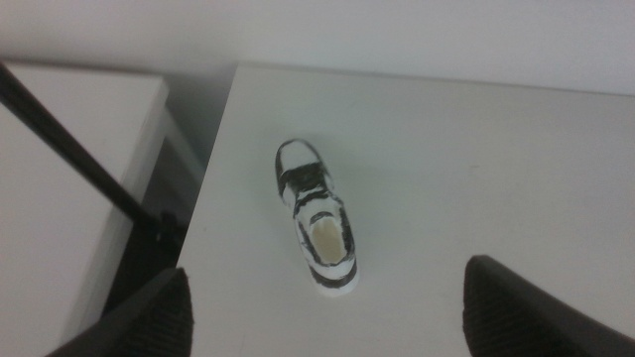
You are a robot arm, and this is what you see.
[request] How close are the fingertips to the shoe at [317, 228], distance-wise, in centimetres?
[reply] About 27.7 centimeters
